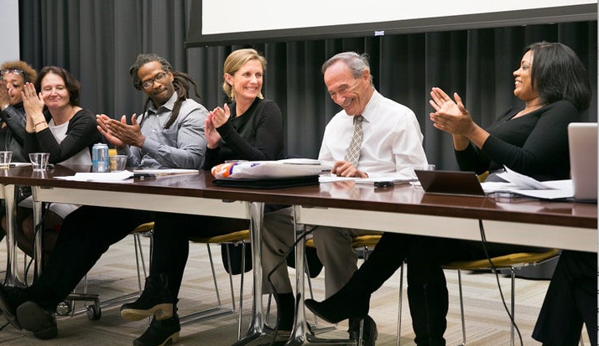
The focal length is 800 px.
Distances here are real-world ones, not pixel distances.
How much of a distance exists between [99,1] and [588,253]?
4.93 meters

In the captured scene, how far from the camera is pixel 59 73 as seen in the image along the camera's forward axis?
366cm

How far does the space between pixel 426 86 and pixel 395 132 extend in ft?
5.46

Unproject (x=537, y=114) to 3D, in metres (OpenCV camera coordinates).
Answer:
(0.78, -0.19, 2.63)

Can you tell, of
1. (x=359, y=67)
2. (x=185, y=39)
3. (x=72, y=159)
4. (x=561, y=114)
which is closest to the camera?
(x=561, y=114)

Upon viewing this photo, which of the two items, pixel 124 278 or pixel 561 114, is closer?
pixel 561 114

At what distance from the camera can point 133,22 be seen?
5.82 m

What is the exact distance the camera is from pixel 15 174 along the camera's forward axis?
284cm

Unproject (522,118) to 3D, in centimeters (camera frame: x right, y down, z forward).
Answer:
(74, -18, 267)

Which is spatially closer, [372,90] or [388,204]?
[388,204]

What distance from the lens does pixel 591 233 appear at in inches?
60.7

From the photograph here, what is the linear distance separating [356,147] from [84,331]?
124 cm

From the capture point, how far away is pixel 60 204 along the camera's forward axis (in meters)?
3.32

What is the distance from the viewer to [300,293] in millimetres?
2281

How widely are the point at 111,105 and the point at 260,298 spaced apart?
399cm

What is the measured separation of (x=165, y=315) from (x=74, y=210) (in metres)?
0.65

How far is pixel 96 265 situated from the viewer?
15.0 feet

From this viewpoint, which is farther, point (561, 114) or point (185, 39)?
point (185, 39)

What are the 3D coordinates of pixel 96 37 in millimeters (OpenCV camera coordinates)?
(-1542, -1030, 6065)

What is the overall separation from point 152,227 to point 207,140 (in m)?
0.43

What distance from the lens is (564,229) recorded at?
1.57 meters

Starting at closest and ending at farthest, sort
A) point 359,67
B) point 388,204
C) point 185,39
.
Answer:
point 388,204 < point 359,67 < point 185,39

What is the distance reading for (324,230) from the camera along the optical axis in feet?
8.32
